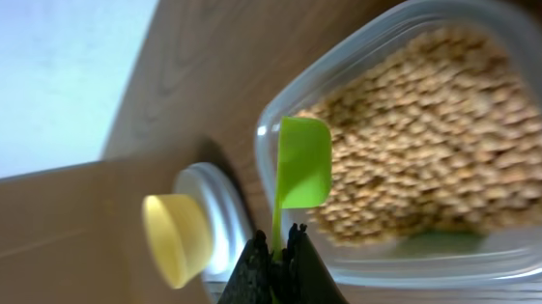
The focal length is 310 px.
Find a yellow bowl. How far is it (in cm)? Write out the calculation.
Pixel: (177, 224)
Edges: (170, 194), (189, 279)
Span in pixels = sqrt((189 - 170)^2 + (279 - 194)^2) = 87 px
Actual span: about 10.1 cm
Depth = focal length * actual span / span in pixels = 310 * 10.1 / 87 = 36.0 cm
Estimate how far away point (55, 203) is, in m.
0.982
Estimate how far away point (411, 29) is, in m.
0.131
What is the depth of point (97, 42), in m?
0.518
